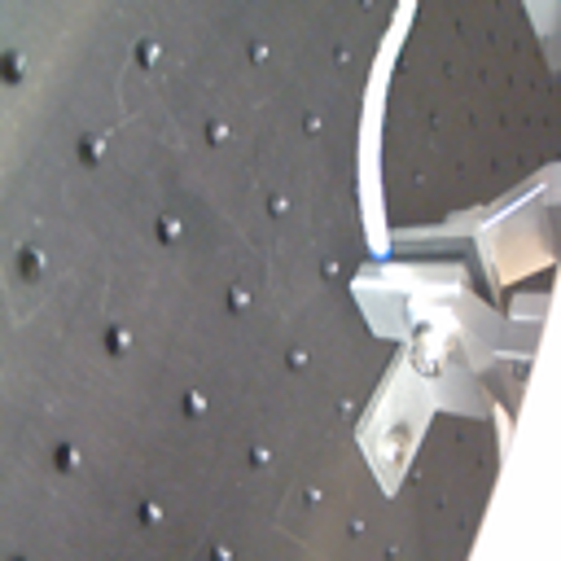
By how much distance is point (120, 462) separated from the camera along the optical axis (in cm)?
10.7

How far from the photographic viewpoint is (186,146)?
0.386 ft

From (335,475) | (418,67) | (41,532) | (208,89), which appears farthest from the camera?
(418,67)

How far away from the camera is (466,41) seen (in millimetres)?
202

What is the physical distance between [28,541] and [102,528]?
1.9 cm

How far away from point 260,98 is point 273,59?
0.01 meters

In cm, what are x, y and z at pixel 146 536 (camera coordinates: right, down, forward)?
(-3.4, 4.9, 11.1)

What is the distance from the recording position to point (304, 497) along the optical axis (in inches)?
5.69

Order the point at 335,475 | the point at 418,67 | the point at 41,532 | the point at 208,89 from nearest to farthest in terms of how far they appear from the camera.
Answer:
the point at 41,532
the point at 208,89
the point at 335,475
the point at 418,67

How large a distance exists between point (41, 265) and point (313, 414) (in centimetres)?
8.6

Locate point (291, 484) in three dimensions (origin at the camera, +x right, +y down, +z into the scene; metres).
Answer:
(0.004, 0.046, 0.138)

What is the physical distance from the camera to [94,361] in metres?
0.10

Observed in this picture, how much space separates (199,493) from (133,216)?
0.06 metres

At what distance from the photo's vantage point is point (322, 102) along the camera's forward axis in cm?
14.5

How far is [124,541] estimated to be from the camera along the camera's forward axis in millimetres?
107

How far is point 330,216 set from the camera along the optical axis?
0.483ft

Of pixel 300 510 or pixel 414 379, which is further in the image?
pixel 414 379

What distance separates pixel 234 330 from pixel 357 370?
0.05 m

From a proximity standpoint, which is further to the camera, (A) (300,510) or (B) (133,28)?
(A) (300,510)

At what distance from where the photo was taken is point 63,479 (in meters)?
0.10

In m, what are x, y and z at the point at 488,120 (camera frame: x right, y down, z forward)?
(0.105, -0.061, 0.212)

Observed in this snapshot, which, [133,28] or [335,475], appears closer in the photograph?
[133,28]

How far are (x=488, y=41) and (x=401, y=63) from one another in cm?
8.1
